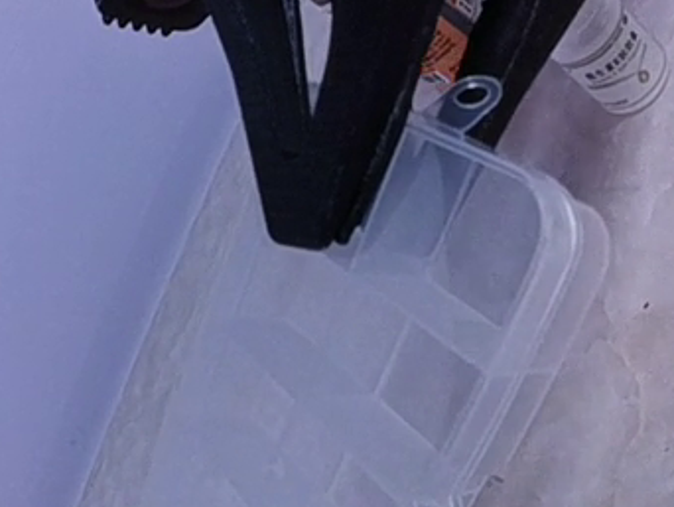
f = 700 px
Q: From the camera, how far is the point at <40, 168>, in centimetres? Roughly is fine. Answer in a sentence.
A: Along the camera's viewing axis, the point at <40, 168> is 55 centimetres out.
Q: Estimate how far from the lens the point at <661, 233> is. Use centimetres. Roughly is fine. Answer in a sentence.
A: The point at <661, 233> appears at a camera distance of 21 centimetres.
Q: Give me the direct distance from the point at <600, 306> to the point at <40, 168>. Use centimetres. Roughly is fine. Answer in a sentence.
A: The Euclidean distance from the point at <600, 306> to the point at <40, 168> measures 48 centimetres.
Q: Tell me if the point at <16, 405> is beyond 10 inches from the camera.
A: yes
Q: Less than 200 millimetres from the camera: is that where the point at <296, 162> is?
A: yes
